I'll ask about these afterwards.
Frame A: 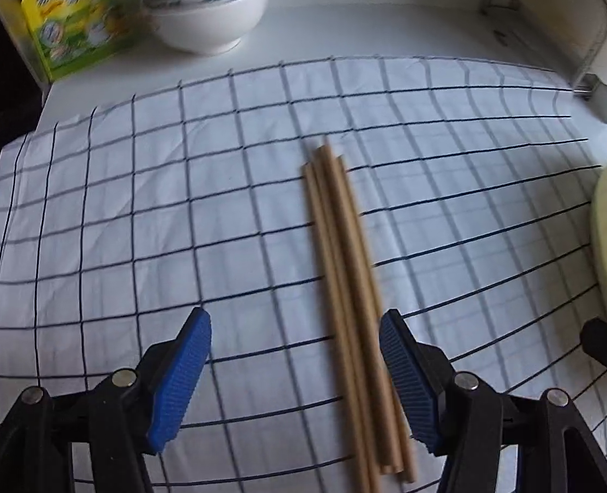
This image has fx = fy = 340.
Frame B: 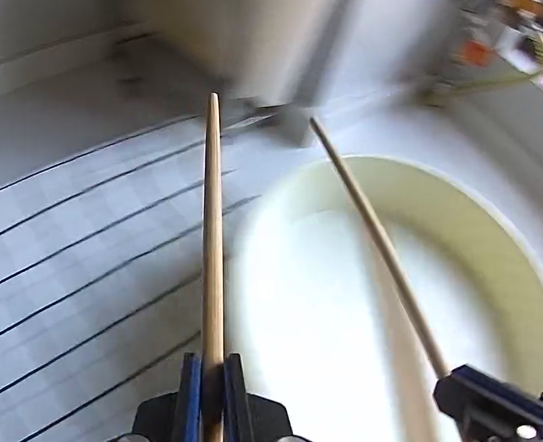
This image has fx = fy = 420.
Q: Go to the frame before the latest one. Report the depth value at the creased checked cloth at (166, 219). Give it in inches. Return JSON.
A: {"value_in": 9.0}
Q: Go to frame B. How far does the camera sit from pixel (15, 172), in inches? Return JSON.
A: {"value_in": 13.1}
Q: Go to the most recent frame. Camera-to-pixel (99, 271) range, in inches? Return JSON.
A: {"value_in": 11.5}
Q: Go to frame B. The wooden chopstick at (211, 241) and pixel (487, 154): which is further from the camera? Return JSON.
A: {"value": "pixel (487, 154)"}
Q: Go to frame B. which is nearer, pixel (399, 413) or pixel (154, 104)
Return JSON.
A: {"value": "pixel (399, 413)"}
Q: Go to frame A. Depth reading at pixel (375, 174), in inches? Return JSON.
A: {"value_in": 9.9}
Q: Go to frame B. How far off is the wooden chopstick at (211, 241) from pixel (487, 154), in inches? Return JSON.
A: {"value_in": 22.9}
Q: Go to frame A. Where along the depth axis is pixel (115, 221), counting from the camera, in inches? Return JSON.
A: {"value_in": 9.0}
